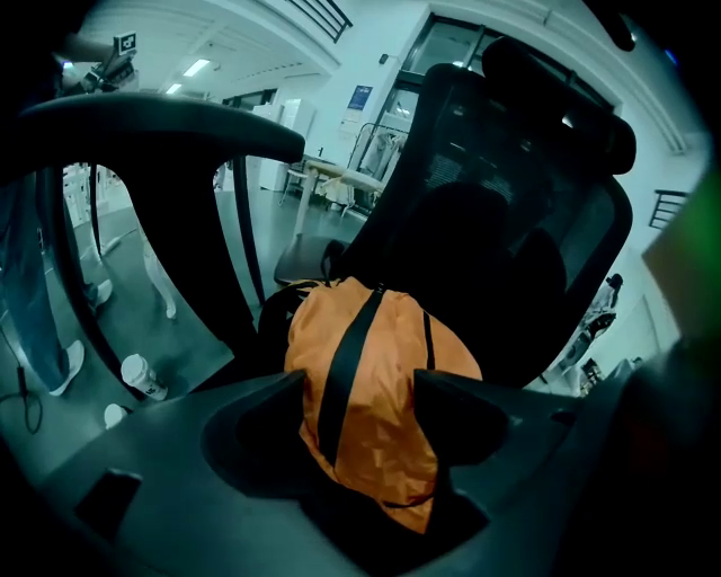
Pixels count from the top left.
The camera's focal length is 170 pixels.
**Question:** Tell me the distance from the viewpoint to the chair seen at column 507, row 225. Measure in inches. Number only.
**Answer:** 8.2

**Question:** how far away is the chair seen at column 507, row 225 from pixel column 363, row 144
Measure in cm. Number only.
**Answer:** 288.8

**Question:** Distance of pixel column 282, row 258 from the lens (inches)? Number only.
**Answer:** 18.1

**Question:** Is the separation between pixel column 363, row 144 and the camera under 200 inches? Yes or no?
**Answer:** Yes

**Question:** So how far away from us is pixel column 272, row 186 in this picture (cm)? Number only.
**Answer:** 260.0

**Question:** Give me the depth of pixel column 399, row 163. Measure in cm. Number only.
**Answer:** 22.9

